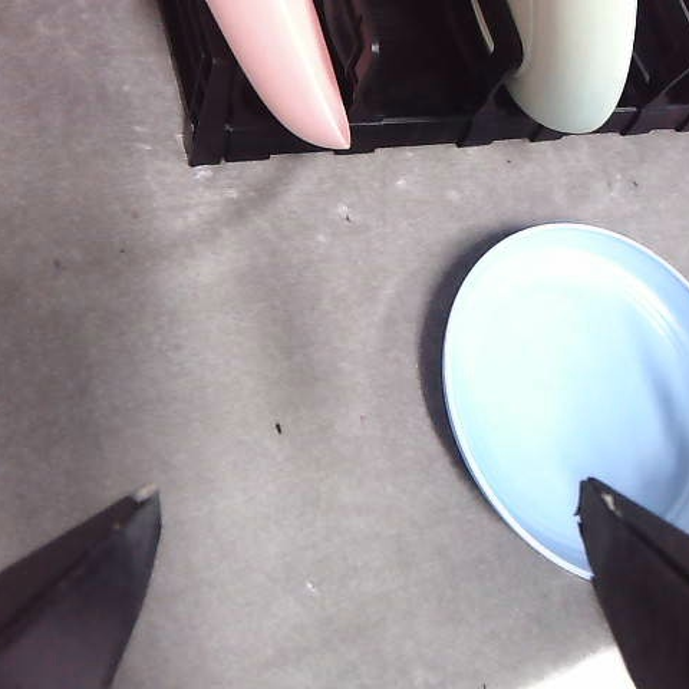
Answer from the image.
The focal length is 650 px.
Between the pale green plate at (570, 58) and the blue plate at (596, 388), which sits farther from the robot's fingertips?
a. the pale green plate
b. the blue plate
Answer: b
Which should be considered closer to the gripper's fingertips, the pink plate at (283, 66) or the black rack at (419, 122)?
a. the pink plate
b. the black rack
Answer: a
